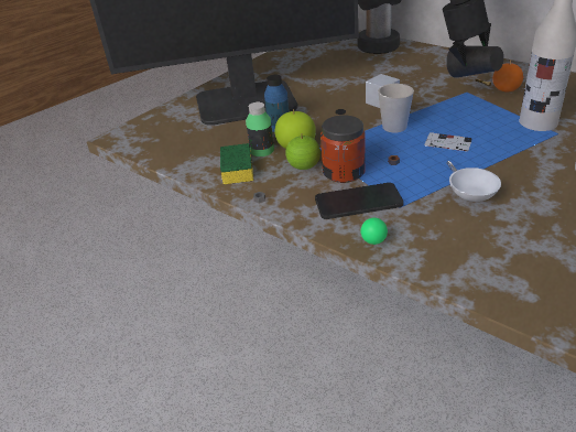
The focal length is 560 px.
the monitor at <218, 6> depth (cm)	118
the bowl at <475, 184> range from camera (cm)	97
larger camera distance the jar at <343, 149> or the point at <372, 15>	point at <372, 15>
